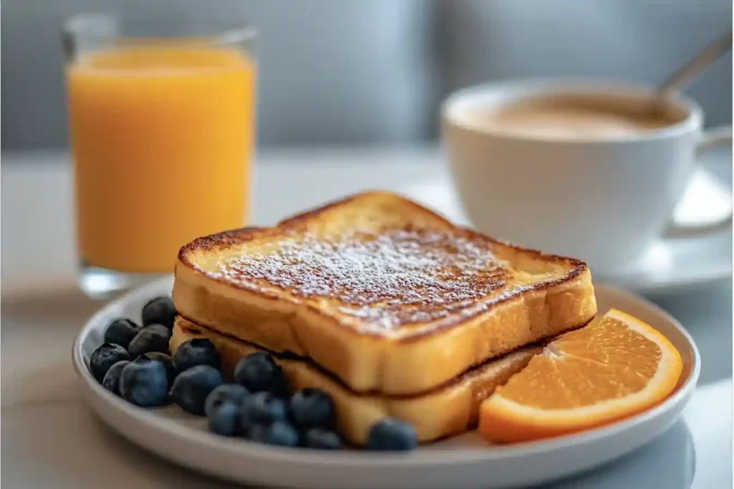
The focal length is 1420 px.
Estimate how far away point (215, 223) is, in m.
0.63
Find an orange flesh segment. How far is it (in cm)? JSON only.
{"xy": [583, 381], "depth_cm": 45.5}
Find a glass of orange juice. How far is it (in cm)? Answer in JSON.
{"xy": [155, 140], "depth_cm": 60.6}
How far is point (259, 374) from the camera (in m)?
0.45
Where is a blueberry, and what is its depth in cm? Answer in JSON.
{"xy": [144, 383], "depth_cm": 45.1}
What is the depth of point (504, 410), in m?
0.43
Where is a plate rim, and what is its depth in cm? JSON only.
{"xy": [375, 456], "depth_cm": 41.1}
